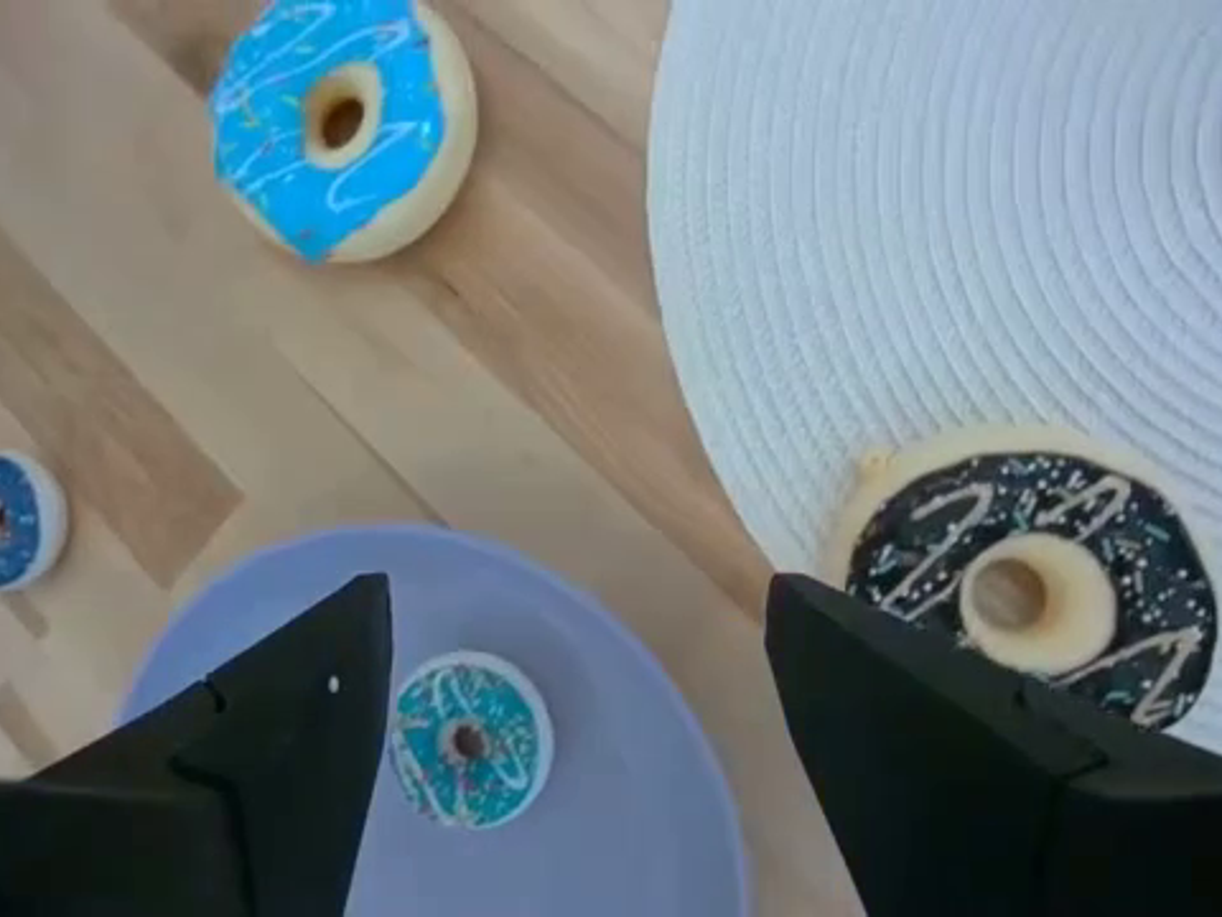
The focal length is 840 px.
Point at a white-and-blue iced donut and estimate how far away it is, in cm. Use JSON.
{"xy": [342, 98], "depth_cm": 24.4}
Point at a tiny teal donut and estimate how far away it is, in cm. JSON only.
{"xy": [474, 739], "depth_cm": 23.4}
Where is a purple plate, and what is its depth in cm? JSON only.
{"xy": [619, 849], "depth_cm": 23.2}
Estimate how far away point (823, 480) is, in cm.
22.5
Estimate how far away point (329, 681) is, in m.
0.079
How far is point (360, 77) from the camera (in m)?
0.238
